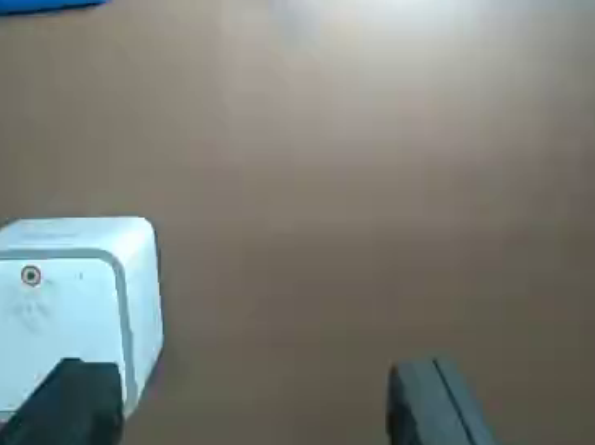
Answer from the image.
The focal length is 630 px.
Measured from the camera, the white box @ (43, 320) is 507 mm away.
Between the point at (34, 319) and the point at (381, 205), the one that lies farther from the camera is the point at (381, 205).
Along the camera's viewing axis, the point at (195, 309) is 628 mm out.
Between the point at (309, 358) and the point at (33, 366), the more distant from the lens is the point at (309, 358).
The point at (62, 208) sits 604 mm from the camera.
